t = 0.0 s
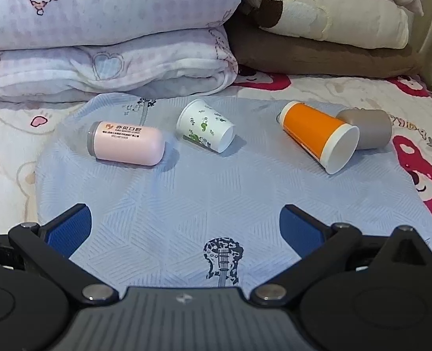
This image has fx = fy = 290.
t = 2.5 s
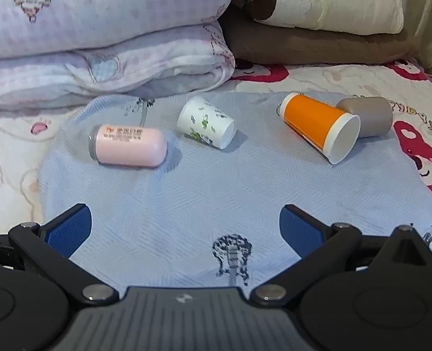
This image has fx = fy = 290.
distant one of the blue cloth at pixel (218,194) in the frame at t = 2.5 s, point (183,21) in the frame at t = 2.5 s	point (183,21) in the frame at t = 2.5 s
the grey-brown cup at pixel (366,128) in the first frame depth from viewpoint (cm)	48.4
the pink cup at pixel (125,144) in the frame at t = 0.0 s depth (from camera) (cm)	43.0
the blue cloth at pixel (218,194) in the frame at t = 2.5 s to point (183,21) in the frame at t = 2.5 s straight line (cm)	35.7
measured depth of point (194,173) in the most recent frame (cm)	46.3
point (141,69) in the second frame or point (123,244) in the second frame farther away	point (141,69) in the second frame
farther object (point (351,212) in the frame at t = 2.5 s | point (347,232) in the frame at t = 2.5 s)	point (351,212) in the frame at t = 2.5 s
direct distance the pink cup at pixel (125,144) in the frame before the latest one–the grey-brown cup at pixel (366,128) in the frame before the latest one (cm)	41.9
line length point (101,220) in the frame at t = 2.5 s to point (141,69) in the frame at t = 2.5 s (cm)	32.8
